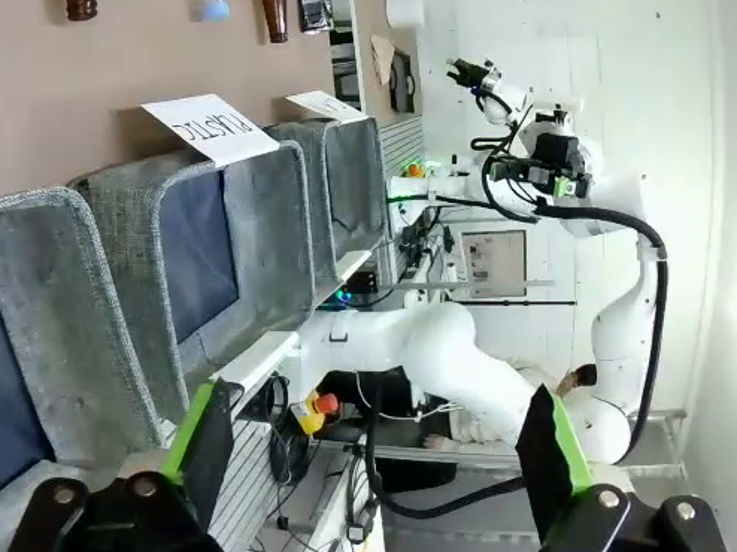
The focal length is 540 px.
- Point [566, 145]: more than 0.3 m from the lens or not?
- yes
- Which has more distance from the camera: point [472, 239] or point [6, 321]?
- point [472, 239]
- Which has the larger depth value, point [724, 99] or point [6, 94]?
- I'd go with point [724, 99].
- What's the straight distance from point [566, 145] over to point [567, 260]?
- About 2.05 m apart.
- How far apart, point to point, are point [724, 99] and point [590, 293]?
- The distance is about 1.27 m.
